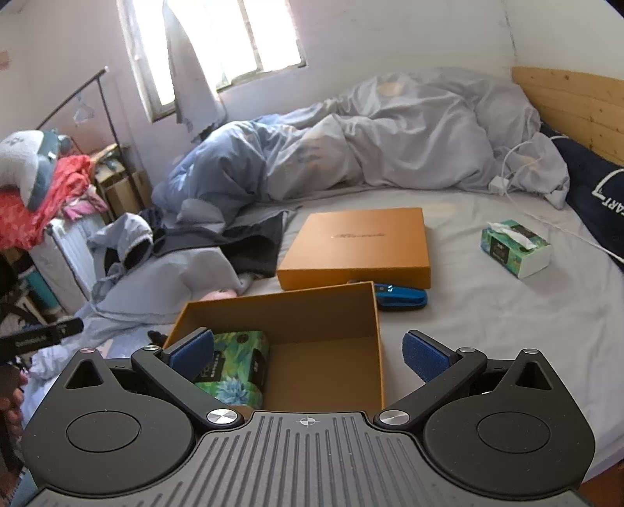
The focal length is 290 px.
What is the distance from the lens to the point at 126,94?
3.899 feet

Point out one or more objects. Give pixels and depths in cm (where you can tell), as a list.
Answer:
- green tissue pack [516, 254]: 40.9 cm
- dark pillow [596, 203]
- bed [487, 312]: 39.1 cm
- open orange box [323, 362]: 39.6 cm
- green floral packet [238, 362]: 37.0 cm
- wooden headboard [573, 105]

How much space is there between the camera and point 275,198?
92.8cm

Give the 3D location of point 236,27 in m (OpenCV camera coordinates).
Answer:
(-0.362, -1.160, 1.072)

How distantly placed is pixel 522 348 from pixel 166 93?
5.689 feet

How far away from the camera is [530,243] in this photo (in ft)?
1.325

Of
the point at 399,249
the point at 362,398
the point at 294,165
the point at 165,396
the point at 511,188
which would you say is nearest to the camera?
the point at 165,396

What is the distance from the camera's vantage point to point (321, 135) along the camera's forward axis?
2.927 feet

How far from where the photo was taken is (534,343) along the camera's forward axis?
1.031 feet

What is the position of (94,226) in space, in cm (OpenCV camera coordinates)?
(-97.6, -16.4, 106.5)

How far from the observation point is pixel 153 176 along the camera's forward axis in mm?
1457

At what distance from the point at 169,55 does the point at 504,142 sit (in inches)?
56.74

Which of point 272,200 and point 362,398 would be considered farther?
point 272,200

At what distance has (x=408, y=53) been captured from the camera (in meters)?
1.008

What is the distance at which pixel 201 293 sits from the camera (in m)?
0.595

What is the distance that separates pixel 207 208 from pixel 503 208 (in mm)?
821

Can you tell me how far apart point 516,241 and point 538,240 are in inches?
2.08
